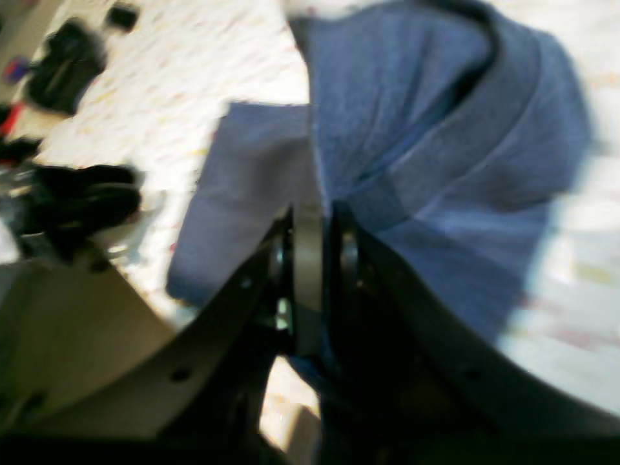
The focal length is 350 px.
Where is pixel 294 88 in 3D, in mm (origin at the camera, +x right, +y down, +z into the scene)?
(-13, -129, 317)

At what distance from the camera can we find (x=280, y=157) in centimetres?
29.9

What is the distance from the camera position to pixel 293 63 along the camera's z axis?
0.324 metres

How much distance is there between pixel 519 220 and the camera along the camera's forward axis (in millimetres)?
193

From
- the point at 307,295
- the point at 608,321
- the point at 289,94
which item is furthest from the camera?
the point at 289,94

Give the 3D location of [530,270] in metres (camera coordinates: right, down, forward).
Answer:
(0.125, 0.021, 0.196)

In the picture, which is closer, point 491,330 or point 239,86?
point 491,330

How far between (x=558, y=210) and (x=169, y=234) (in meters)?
0.308

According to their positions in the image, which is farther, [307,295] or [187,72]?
[187,72]

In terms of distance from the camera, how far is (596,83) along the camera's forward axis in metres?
0.213

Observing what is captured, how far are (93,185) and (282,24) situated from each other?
0.237 meters

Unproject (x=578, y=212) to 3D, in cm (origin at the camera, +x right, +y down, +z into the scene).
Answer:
(15.6, -1.2, 20.0)

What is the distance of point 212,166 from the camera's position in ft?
1.083

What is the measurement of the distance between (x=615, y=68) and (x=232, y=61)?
1.032ft

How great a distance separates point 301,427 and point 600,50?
311 millimetres

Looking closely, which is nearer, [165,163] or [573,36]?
[573,36]

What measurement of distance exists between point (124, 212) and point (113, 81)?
20.6 cm

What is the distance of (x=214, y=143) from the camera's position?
33.8 cm

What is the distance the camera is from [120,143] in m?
0.407

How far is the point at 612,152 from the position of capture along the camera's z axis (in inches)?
7.89

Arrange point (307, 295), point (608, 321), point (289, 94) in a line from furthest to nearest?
point (289, 94)
point (608, 321)
point (307, 295)

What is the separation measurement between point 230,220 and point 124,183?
13.1 cm

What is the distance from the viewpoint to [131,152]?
1.290 feet
